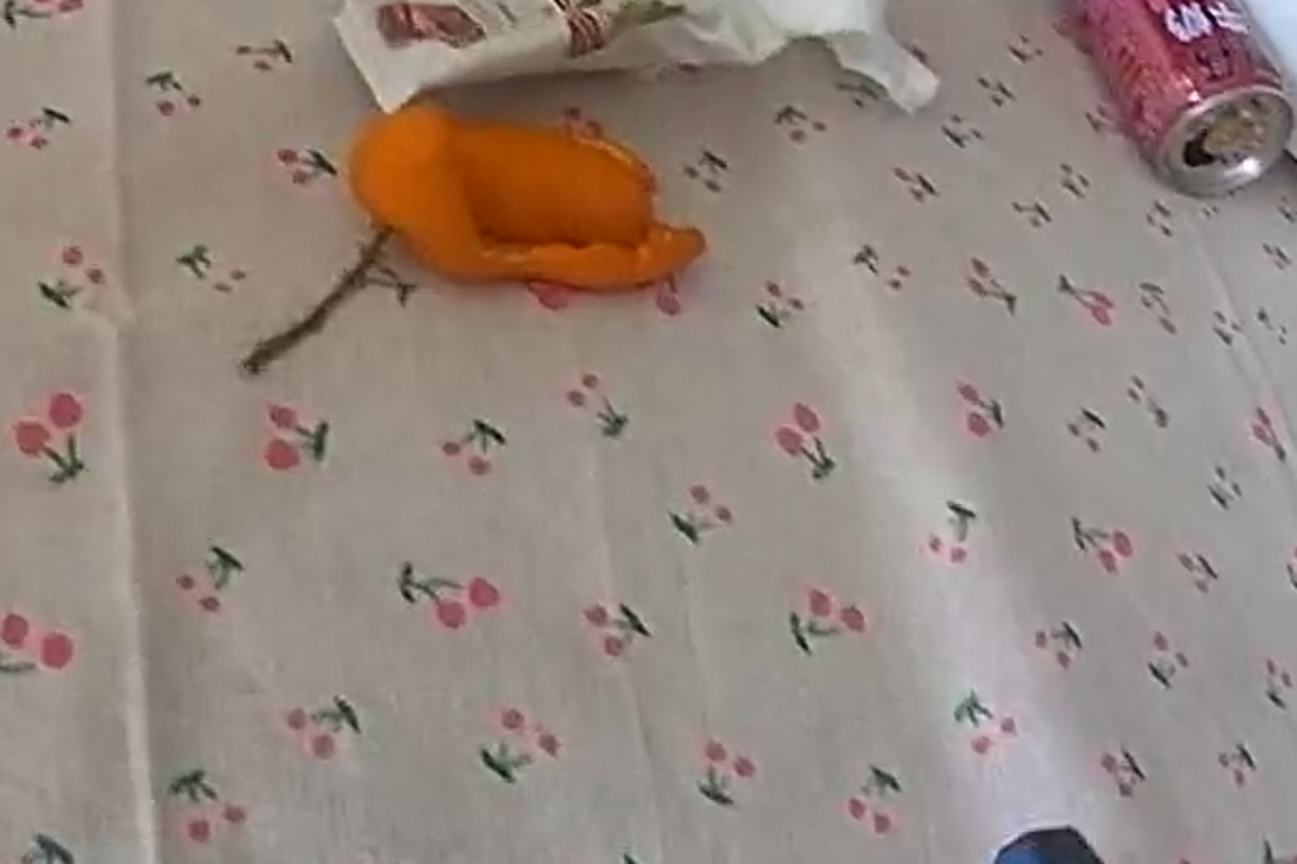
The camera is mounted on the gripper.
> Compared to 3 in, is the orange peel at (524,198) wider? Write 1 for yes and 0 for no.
0
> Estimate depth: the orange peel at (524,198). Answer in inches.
around 10.0 in
